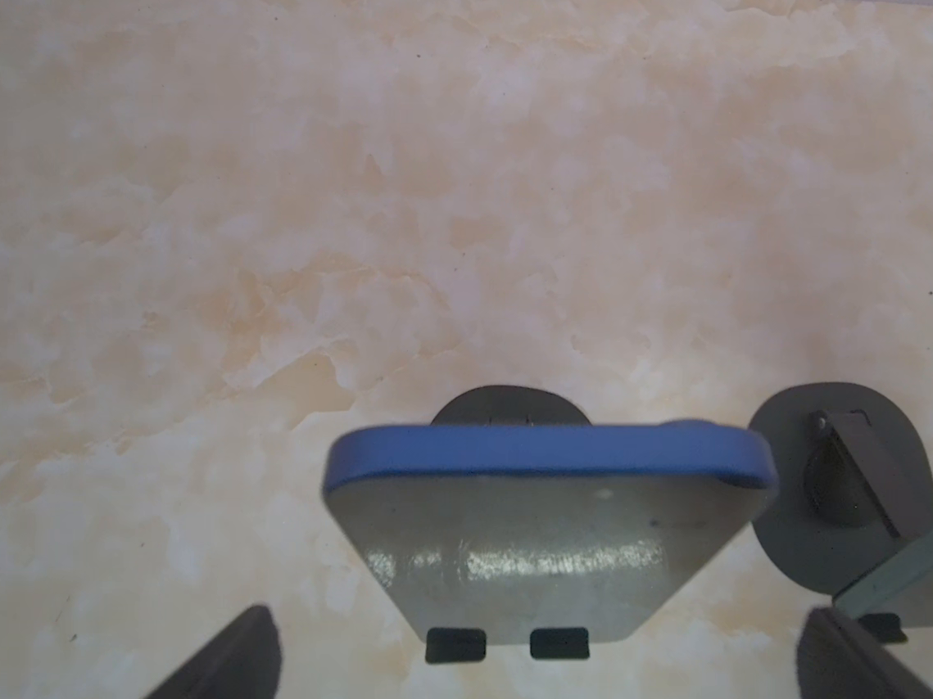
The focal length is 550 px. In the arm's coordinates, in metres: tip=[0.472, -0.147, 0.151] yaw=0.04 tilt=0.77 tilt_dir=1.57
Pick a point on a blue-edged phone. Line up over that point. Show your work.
Blue-edged phone: pixel (538, 531)
Where the gripper would land: (526, 605)
Gap right in the picture ≈ 0.001 m
Gap up in the picture ≈ 0.017 m
Picture right, in the arm's axes = (cos(yaw), sin(yaw)) = (cos(0.04), sin(0.04)) = (0.999, 0.040)
Picture up, in the arm's axes = (-sin(yaw), cos(yaw)) = (-0.040, 0.999)
Move = gap right * picture right + gap up * picture up = 0.001 * (0.999, 0.040) + 0.017 * (-0.040, 0.999) = (0.000, 0.017) m
New position = tip + move = (0.472, -0.147) + (0.000, 0.017) = (0.472, -0.130) m
Length of the move = sqrt(0.000^2 + 0.017^2) = 0.017 m
Already lined up (within 0.02 m)? 0.017 < 0.02, so yes
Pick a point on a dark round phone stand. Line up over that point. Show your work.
Dark round phone stand: pixel (507, 406)
Where the gripper would land: (526, 605)
Gap right in the picture ≈ -0.006 m
Gap up in the picture ≈ 0.061 m
Picture right, in the arm's axes = (cos(yaw), sin(yaw)) = (cos(0.04), sin(0.04)) = (0.999, 0.040)
Picture up, in the arm's axes = (-sin(yaw), cos(yaw)) = (-0.040, 0.999)
Move = gap right * picture right + gap up * picture up = -0.006 * (0.999, 0.040) + 0.061 * (-0.040, 0.999) = (-0.008, 0.061) m
New position = tip + move = (0.472, -0.147) + (-0.008, 0.061) = (0.464, -0.086) m
Length of the move = sqrt((-0.008)^2 + 0.061^2) = 0.062 m
Already lined up (within 0.02 m)? 0.062 >= 0.02, so no
